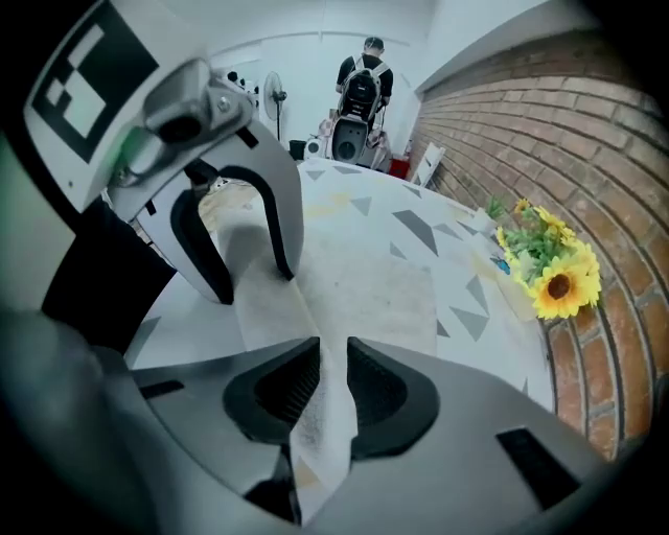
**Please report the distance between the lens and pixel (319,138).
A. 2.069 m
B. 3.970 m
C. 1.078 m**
A

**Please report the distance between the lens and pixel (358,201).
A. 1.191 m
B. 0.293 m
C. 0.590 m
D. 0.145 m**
B

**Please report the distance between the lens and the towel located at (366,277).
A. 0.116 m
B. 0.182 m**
B

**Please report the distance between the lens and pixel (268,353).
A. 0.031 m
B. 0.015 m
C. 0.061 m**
C

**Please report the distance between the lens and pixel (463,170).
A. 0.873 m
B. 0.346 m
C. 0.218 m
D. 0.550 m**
D

